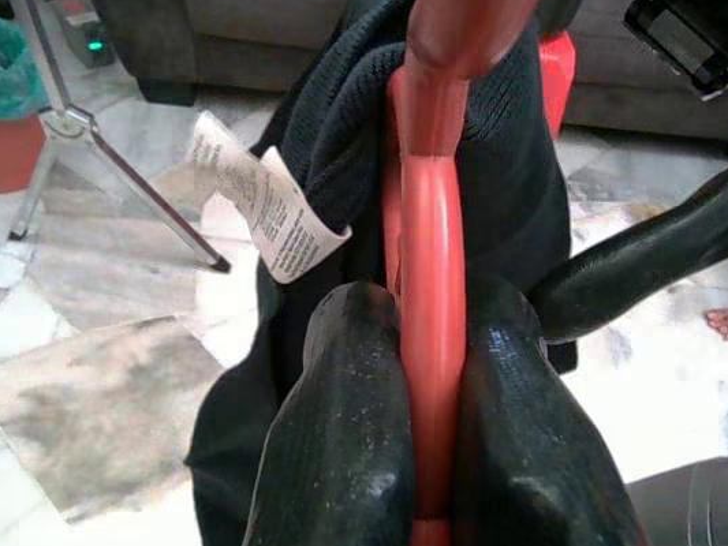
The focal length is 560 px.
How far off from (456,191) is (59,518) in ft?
2.982

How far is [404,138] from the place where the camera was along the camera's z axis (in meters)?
0.071

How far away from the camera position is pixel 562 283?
149 millimetres

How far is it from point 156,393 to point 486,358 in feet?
3.064

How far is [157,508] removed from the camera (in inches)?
31.40

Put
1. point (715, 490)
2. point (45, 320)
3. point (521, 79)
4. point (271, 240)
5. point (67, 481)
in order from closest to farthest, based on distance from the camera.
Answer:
point (521, 79), point (271, 240), point (715, 490), point (67, 481), point (45, 320)

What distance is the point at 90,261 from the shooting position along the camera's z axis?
1.066 metres

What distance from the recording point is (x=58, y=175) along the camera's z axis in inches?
47.68

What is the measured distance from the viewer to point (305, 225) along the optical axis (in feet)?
0.400

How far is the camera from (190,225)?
1.038 m

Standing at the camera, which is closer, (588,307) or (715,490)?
(588,307)

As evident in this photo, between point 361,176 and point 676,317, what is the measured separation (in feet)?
4.052

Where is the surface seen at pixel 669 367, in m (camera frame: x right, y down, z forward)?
(0.599, 0.186, 1.061)

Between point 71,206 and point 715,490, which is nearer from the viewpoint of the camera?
point 715,490

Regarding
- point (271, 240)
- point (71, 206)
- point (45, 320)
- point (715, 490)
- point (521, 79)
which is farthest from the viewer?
point (71, 206)

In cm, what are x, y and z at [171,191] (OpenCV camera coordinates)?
(-42.2, -17.8, 120.9)

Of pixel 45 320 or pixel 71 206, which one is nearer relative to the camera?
pixel 45 320

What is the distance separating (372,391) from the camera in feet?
0.202

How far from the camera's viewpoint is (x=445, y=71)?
62 millimetres

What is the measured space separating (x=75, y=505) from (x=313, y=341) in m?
0.886

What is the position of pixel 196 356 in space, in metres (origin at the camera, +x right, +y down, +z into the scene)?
(-0.291, 0.145, 0.957)

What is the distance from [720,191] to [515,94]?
0.065 metres
